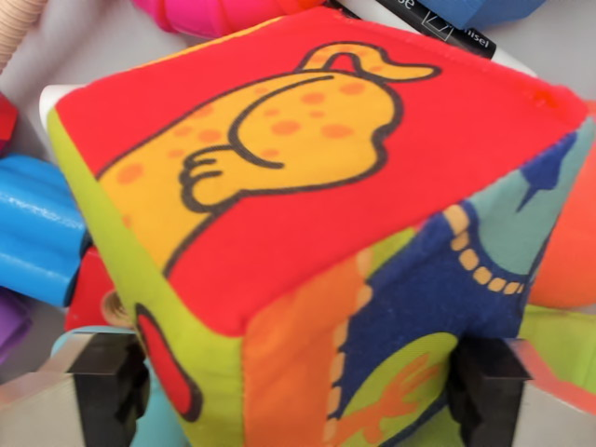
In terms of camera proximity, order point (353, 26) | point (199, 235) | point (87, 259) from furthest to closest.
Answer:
point (87, 259) > point (353, 26) > point (199, 235)

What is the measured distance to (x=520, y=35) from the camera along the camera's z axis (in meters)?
0.15

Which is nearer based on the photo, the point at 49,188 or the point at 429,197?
the point at 429,197

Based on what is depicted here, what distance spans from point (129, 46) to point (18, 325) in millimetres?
103

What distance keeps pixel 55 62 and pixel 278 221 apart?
13.9 centimetres

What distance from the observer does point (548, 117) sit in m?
0.08

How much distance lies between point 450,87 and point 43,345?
0.18 m

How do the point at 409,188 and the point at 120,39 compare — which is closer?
the point at 409,188

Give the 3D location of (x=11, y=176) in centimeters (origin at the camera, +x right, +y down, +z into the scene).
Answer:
(-9.0, -1.5, 14.6)

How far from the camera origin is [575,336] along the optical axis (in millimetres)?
128

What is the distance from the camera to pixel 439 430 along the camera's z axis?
0.12 metres

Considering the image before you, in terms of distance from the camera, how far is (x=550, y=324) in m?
0.13

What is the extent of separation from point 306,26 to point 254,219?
0.220 feet

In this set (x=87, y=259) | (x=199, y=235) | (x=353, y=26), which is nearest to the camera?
(x=199, y=235)

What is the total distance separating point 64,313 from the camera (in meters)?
0.18

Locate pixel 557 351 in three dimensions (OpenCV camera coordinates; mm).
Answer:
(67, 34, 126)

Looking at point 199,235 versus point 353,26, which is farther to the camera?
point 353,26

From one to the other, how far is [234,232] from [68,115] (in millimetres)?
48

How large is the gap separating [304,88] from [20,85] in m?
0.13

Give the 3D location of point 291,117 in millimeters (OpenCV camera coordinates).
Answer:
(-2, -19, 81)

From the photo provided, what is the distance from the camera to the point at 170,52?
0.528 feet

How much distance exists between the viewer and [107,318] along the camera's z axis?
149 mm

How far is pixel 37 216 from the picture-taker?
0.470 feet
